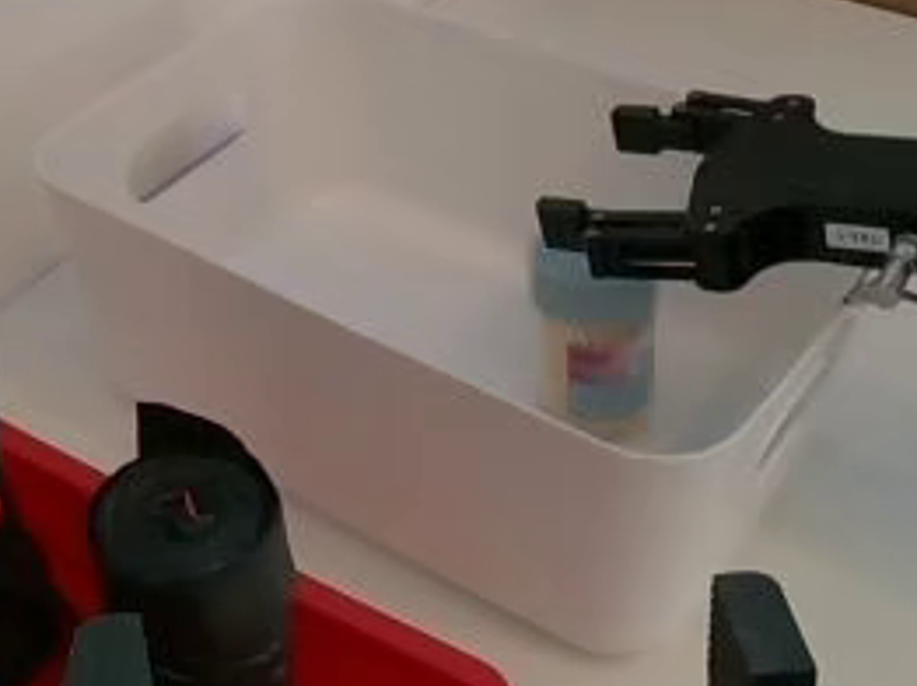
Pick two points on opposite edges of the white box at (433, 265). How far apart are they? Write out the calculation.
Real span ≈ 21.9 cm
Edge pixels: (310, 501), (546, 52)
Span in pixels = √((546 − 310)² + (501 − 52)²) = 507 px
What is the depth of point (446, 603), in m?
0.506
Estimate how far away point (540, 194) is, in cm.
63.6
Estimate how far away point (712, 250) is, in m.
0.456
